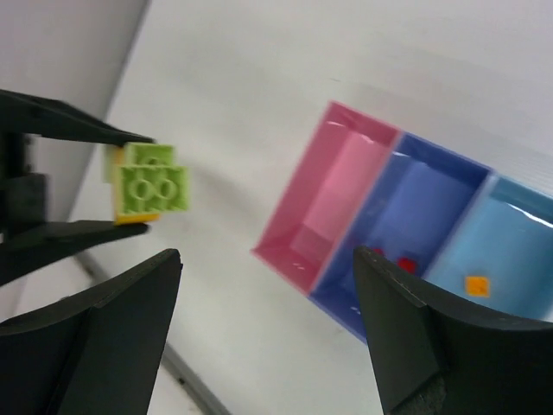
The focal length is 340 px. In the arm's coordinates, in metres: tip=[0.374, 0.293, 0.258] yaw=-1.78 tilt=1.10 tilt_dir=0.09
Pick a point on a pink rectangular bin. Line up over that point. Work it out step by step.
Pink rectangular bin: pixel (350, 147)
Going straight down, the gripper lands at: (387, 257)
Error right in the image ≈ -0.031 m
Error up in the image ≈ 0.118 m
Image right, in the arm's axes = (cos(yaw), sin(yaw)) = (cos(-1.78), sin(-1.78)) = (-0.208, -0.978)
Image up, in the arm's axes = (-sin(yaw), cos(yaw)) = (0.978, -0.208)
Move = error right × image right + error up × image up = -0.031 × (-0.208, -0.978) + 0.118 × (0.978, -0.208) = (0.122, 0.006) m
New position = tip + move = (0.374, 0.293) + (0.122, 0.006) = (0.496, 0.299) m
Distance to move = √(0.122² + 0.006²) = 0.122 m
Lined up before the move (within 0.02 m)? 0.122 ≥ 0.02, so no
